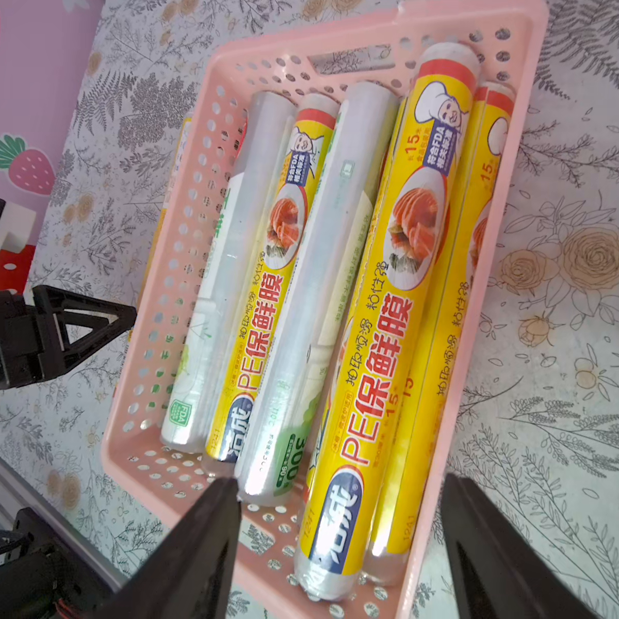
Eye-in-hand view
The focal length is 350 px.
sideways + vertical offset from gripper axis to the pink basket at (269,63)
=> It needs 2.3 inches left and 4.9 inches up.
How far does the hand need to go straight ahead to be even with the pink basket?
=> Close to 10.7 inches.
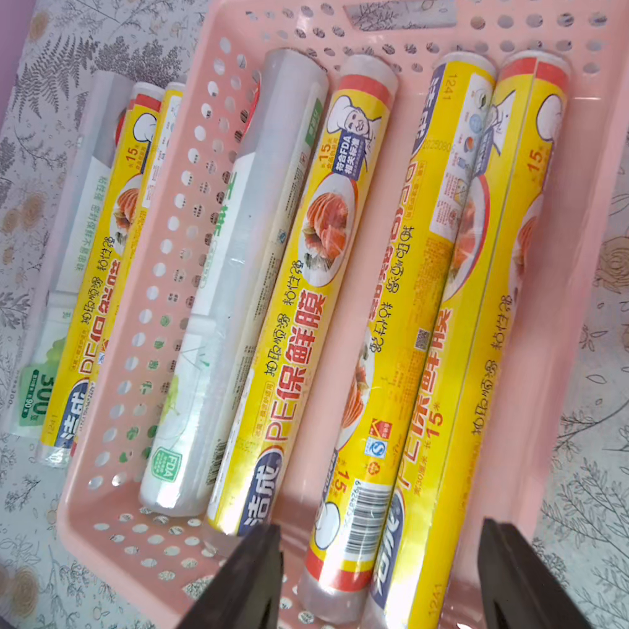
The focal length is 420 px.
sideways + vertical offset from gripper axis to the pink basket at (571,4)
=> It needs 3.6 inches right and 4.9 inches up.
How far does the hand need to go straight ahead to be even with the pink basket?
=> Close to 7.1 inches.
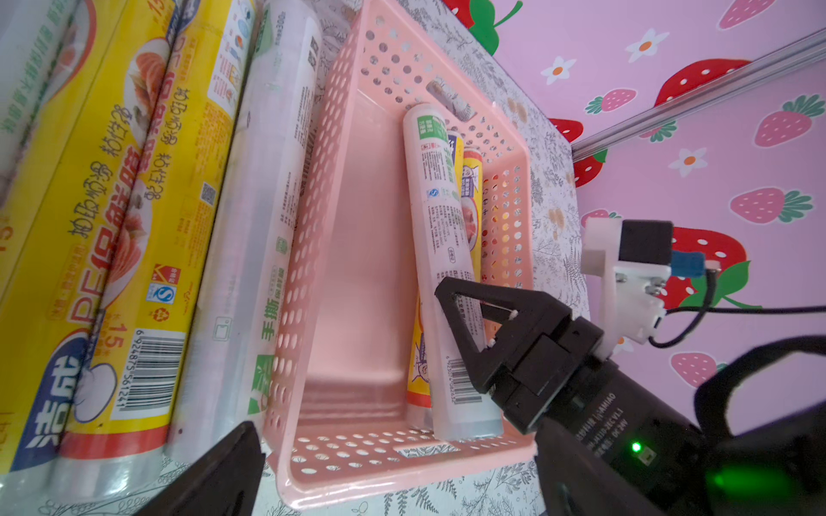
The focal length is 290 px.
sideways + vertical offset from gripper axis to the pink basket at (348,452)
=> It needs 1.4 inches left and 3.9 inches down.
How far does the hand need to go straight ahead to be even with the white roll at (228,368)?
=> Close to 2.3 inches.
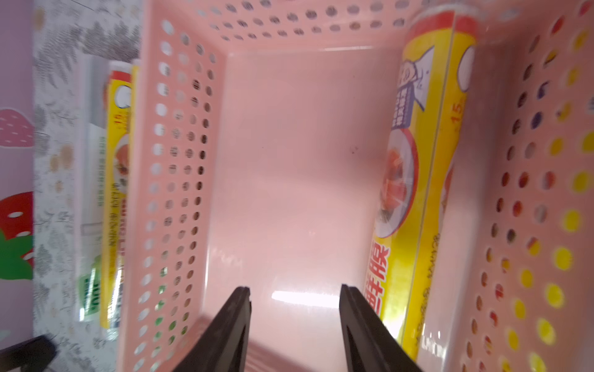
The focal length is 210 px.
sideways + vertical offset from gripper axis to the pink basket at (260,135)
=> It needs 1.4 inches left and 1.3 inches up.
How far does the hand need to go straight ahead to be even with the pink basket?
=> Close to 6.0 inches.
